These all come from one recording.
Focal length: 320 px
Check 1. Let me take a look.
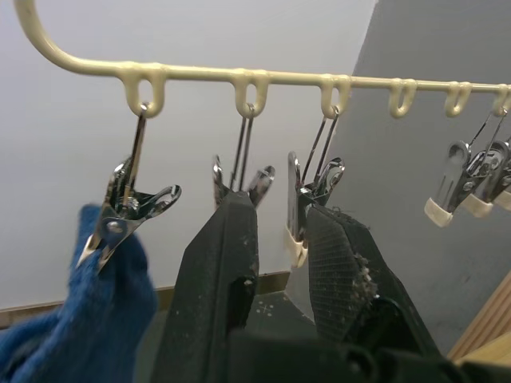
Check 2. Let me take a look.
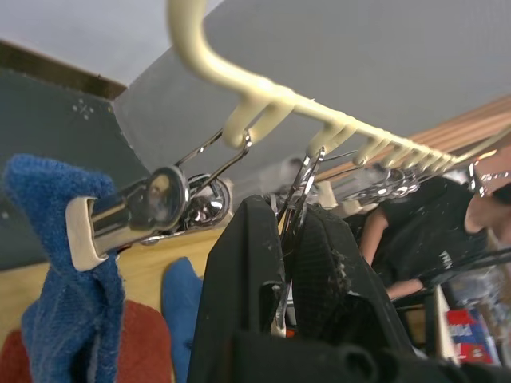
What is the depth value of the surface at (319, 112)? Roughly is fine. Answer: 11 cm
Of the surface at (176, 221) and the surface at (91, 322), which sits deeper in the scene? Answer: The surface at (91, 322)
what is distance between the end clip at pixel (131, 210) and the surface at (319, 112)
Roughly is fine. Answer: 7 cm
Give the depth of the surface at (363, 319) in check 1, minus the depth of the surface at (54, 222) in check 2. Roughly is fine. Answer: -4 cm
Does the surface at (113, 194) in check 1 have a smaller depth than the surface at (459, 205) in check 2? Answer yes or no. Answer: Yes
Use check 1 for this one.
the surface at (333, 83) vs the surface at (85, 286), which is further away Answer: The surface at (333, 83)
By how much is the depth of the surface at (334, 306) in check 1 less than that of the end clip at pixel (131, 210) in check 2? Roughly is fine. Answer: 3 cm
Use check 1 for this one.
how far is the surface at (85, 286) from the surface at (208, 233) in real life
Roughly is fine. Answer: 7 cm
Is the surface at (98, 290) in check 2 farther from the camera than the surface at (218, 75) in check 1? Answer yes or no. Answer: No
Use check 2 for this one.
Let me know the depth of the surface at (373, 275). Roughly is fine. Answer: 7 cm
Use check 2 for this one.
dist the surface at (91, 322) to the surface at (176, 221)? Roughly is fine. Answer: 7 cm
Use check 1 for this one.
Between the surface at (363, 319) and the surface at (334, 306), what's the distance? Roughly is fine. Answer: 1 cm
